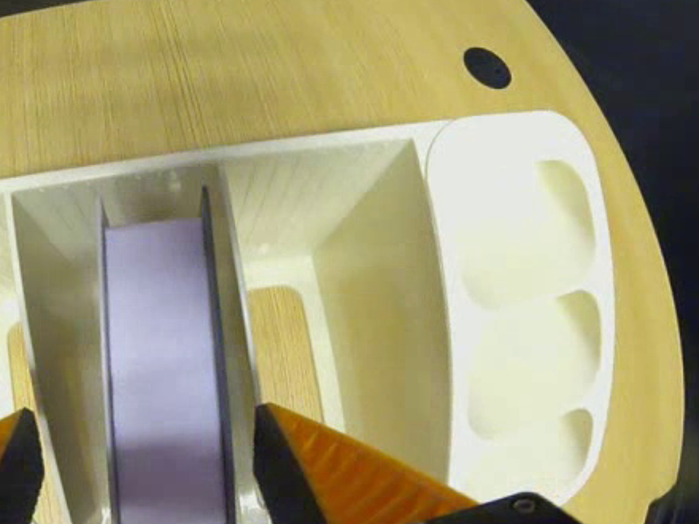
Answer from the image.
Estimate the camera's range to the table seen at 142,62. (in cm) Format: JSON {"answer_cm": 37.5}
Of the two, the surface at 434,523 and the surface at 175,132, which is closest to the camera? Format: JSON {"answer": "surface at 434,523"}
Quick one: the surface at 102,151 or the surface at 280,35, which is farther out from the camera? Format: JSON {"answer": "surface at 280,35"}
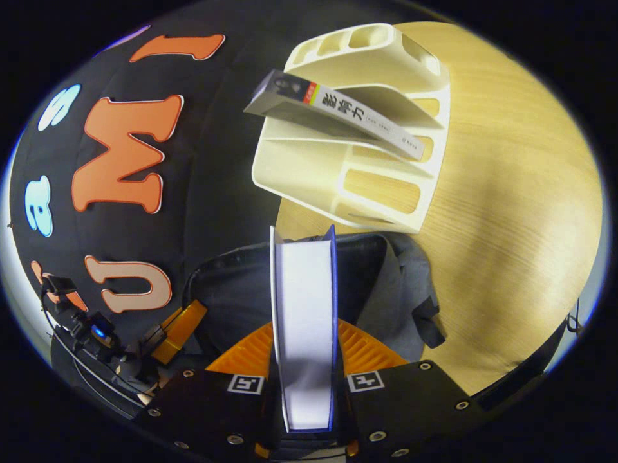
Estimate the camera's range to the surface at 130,282. (in cm) Format: JSON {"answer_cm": 48.7}
Of the two, the cream bookshelf seen at 361,187 and the surface at 403,106, which is closest to the camera? Format: JSON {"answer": "surface at 403,106"}
Quick one: the surface at 301,328 or the surface at 279,143, which is farther out from the camera? Format: JSON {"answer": "surface at 279,143"}
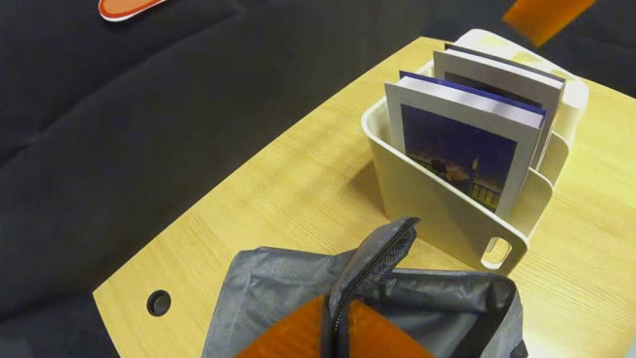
Estimate the camera's range to the surface at 114,121. (in cm) Format: JSON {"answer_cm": 37.3}
Of the two, the surface at 475,253 and the surface at 499,164, which is closest to the camera? Format: JSON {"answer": "surface at 499,164"}
Quick one: the surface at 399,177 or the surface at 332,89, which is farther out from the camera? Format: JSON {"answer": "surface at 332,89"}
